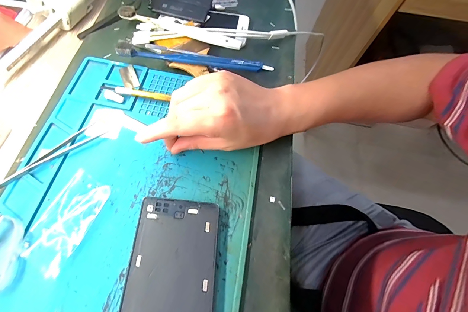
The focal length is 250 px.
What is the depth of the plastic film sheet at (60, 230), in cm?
23.9
